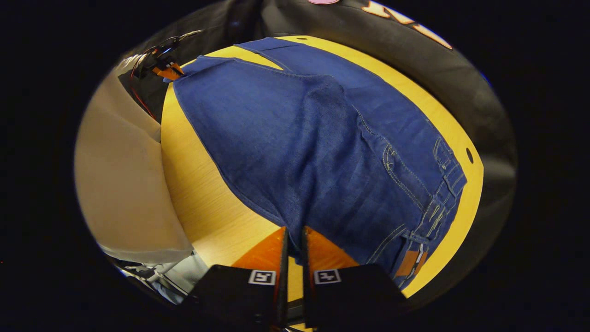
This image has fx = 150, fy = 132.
(1) Compare the depth of the spot at x=281, y=58 and the spot at x=173, y=199; which is closer to the camera?
Solution: The spot at x=173, y=199.
(2) Please report the distance between the lens and the spot at x=235, y=238. Use centimetres.
Solution: ~15.0 cm.
(3) Of the spot at x=186, y=200 and the spot at x=362, y=249, which is a longer way from the camera?
Solution: The spot at x=186, y=200.
(4) Roughly how far is the spot at x=362, y=249 from the spot at x=173, y=199 in the actual scene? Use centimetres.
Solution: ~26.7 cm.
(5) Could you tell me how far apart the spot at x=281, y=58 and the spot at x=186, y=200 really are? Use centimetres.
Solution: ~37.1 cm.
(6) What distance separates the spot at x=292, y=151 from the camera? Use centimetres.
Solution: ~17.2 cm.
(7) What is the direct line distance between the spot at x=292, y=151 and the spot at x=235, y=238? Use centimetres.
Solution: ~13.8 cm.
(8) How far away does the spot at x=248, y=230 sit from the point where this was shot? Use centimetres.
Solution: ~15.4 cm.
